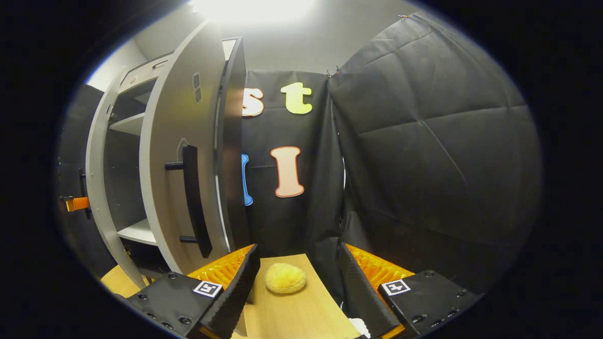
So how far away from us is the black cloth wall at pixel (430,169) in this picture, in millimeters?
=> 382 mm
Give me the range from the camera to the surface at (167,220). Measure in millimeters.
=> 115 mm
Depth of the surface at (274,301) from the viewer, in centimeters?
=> 41.8 cm
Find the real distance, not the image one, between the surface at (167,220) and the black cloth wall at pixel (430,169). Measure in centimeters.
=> 58.9 cm
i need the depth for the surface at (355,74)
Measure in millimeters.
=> 712 mm
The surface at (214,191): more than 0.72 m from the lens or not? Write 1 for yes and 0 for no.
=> 0
